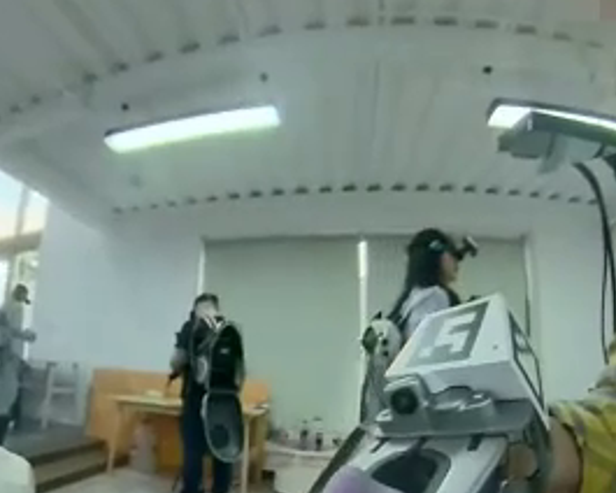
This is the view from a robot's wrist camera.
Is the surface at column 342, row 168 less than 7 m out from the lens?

Yes.

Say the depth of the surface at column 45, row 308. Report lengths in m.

~3.68 m.

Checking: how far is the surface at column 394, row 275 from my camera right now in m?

~3.86 m.

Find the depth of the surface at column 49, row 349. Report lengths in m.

~3.47 m.

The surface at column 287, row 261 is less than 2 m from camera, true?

No.

